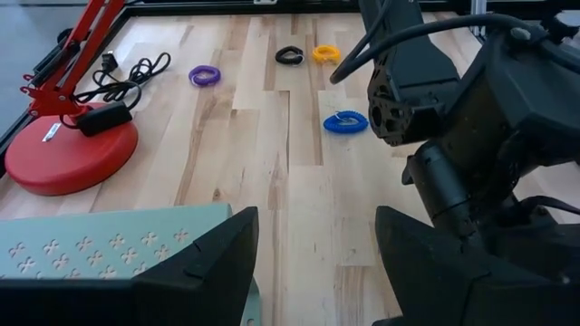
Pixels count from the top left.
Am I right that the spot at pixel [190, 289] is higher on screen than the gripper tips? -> no
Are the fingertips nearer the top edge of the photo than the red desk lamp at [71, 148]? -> no
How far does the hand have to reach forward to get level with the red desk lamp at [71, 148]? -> approximately 24.8 centimetres
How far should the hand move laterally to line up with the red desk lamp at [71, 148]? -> left by 28.5 centimetres
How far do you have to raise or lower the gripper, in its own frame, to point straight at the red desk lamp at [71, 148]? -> down by 4.8 centimetres
